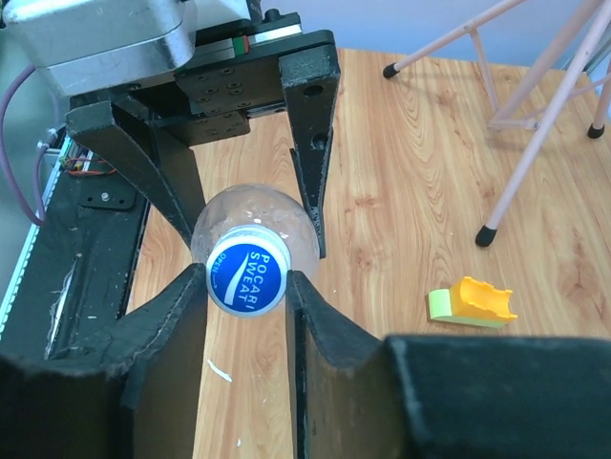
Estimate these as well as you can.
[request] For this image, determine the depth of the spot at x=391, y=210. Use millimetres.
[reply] 564 mm
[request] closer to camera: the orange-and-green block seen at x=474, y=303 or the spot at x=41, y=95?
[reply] The orange-and-green block seen at x=474, y=303
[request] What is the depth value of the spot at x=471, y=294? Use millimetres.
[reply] 456 mm
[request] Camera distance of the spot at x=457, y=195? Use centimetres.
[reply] 59 cm
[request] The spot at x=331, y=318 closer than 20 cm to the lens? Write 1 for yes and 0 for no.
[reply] 1
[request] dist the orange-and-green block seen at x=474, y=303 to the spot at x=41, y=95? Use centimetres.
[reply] 64 cm
